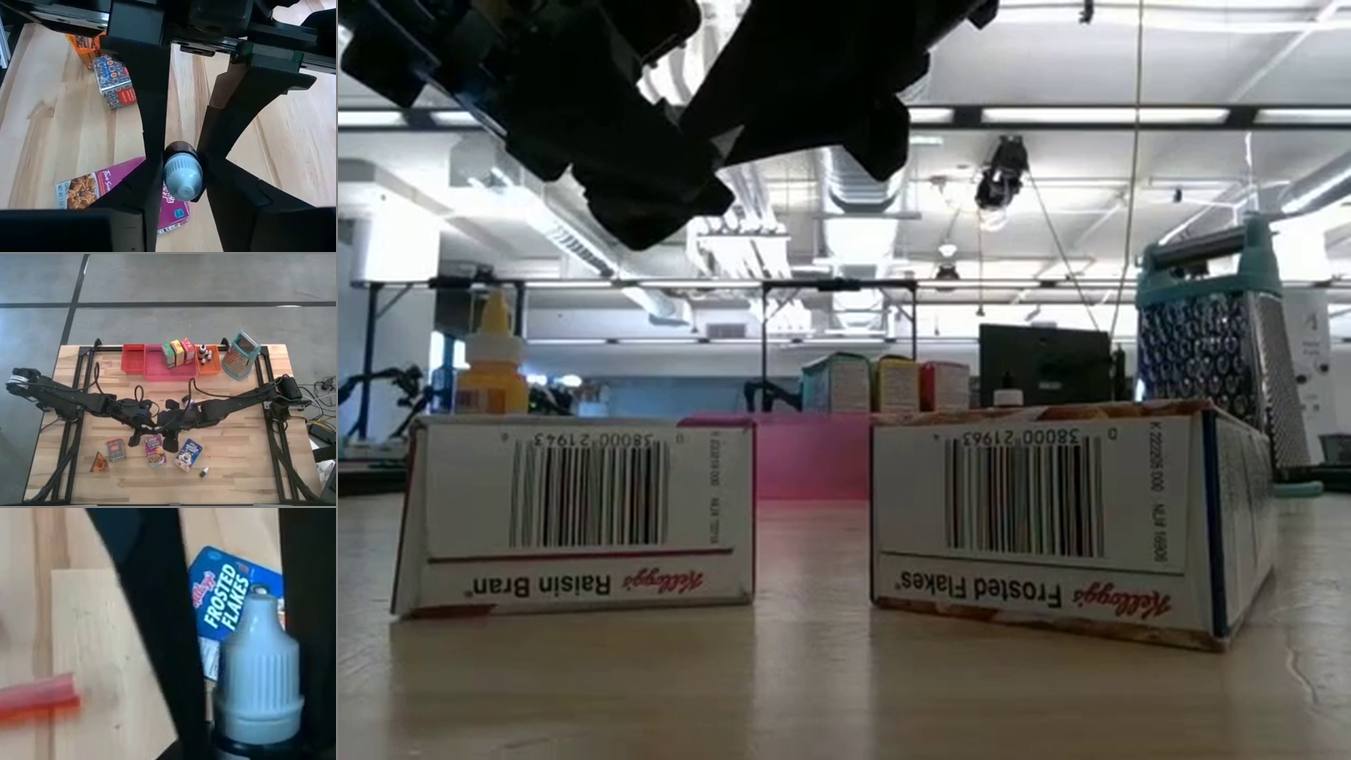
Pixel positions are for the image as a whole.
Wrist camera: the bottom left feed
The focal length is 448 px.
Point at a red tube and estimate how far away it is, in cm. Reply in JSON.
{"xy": [18, 701], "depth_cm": 24.1}
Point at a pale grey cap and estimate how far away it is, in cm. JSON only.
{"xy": [258, 679], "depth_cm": 7.8}
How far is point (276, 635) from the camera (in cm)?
7.9
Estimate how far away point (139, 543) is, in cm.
6.7
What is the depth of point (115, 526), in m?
0.066
